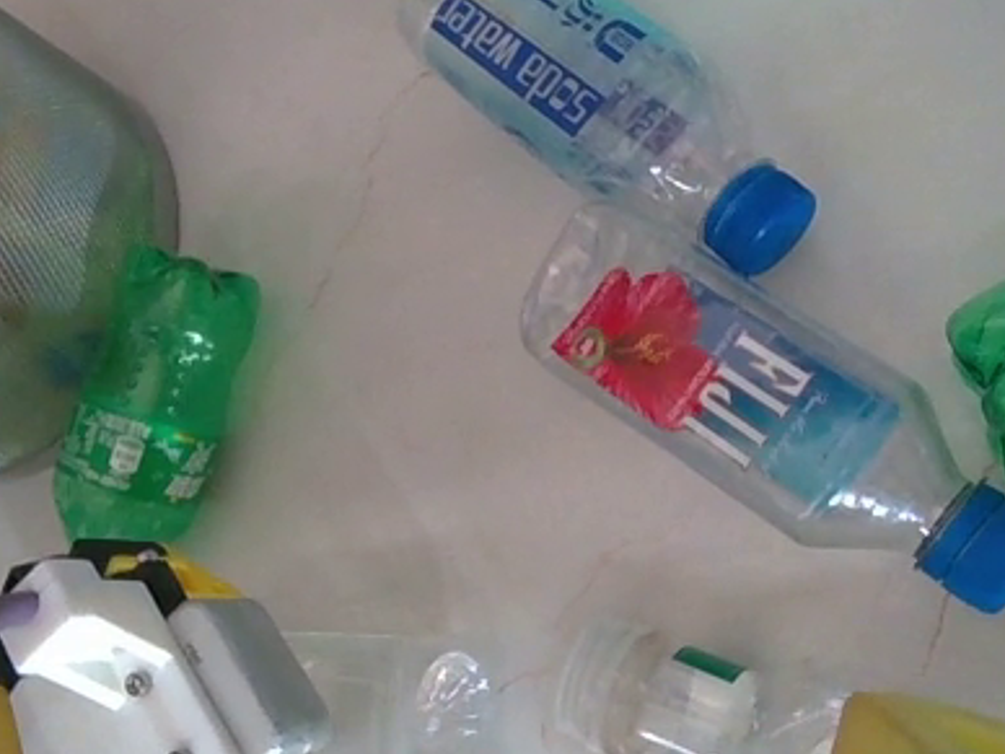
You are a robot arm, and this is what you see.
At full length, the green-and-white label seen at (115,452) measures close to 5.5 cm.
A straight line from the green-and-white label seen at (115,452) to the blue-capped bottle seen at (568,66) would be 21.9 cm long.
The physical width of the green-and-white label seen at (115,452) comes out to 2.8 cm.
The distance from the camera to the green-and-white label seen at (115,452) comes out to 39.2 cm.
